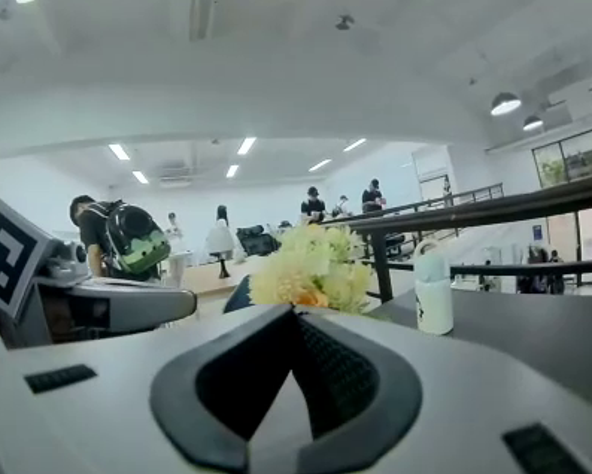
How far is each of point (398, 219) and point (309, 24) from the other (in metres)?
2.793

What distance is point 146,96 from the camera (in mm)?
1748

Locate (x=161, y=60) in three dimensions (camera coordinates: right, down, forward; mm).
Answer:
(-1493, -1861, 1744)

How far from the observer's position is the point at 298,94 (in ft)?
7.937

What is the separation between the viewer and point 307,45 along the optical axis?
2340mm

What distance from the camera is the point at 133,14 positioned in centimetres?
127.2

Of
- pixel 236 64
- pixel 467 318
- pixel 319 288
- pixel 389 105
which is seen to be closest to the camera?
pixel 319 288

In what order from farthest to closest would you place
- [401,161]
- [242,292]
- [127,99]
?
[401,161]
[127,99]
[242,292]

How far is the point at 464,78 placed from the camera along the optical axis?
309.3cm

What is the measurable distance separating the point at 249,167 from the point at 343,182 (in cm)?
235.3

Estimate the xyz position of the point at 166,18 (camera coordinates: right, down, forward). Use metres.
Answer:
(-1.407, -2.237, 1.470)

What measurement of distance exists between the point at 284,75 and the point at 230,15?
3.177ft

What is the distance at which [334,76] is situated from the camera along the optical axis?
2.561m

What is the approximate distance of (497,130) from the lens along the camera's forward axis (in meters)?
4.700

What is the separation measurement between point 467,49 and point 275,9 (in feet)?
10.547

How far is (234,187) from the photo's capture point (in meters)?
5.445

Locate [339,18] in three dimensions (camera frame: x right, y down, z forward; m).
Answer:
(0.420, -1.977, 1.451)

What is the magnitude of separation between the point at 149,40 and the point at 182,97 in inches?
35.00

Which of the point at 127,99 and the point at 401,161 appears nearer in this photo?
the point at 127,99

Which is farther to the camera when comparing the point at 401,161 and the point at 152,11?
the point at 401,161

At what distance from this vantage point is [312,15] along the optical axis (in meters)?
1.893

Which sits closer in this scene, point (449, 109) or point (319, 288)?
point (319, 288)

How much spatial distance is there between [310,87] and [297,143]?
253.4 cm
